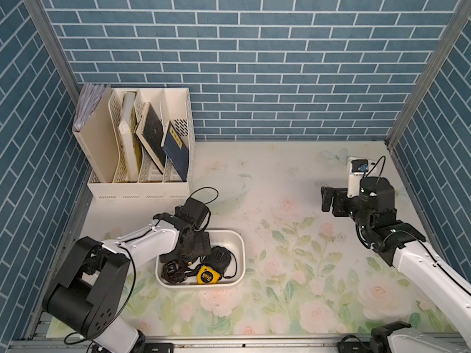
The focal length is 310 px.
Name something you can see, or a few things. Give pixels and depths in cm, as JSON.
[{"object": "stack of papers", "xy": [91, 94], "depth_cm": 94.4}, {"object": "black cover book", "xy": [149, 132], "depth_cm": 100.9}, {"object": "dark blue book", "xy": [176, 149], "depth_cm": 108.1}]
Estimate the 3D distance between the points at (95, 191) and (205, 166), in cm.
38.3
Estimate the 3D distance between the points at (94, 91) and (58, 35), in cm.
19.0
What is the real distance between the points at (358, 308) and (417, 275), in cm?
36.7
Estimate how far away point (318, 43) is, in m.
0.95
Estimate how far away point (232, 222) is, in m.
1.00
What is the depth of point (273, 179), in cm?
112.0
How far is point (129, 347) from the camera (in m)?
0.63
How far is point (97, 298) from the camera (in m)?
0.45
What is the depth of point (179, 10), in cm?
87.7
